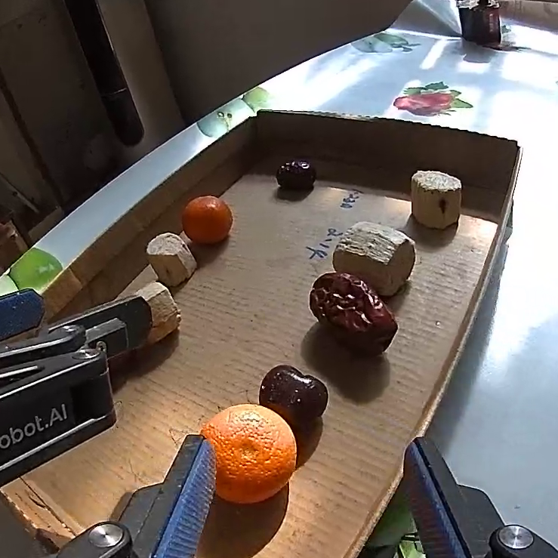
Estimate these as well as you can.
**Question:** how far between the dark plum located at (x=293, y=395) and the orange located at (x=250, y=454)
Tell me briefly.
**Answer:** I get 3.1 centimetres.

**Question:** Can u tell how long the large red date located at (x=353, y=314) is
Tell me briefly.
**Answer:** Around 4.4 centimetres, longest side.

**Question:** 1 centimetre wide hole, the large red date located at (x=353, y=314) pass or not
Reply YES or NO.
**Answer:** NO

**Question:** Depth of the dark plum located at (x=293, y=395) from the viewer? Tell me briefly.
**Answer:** 17.4 centimetres, roughly.

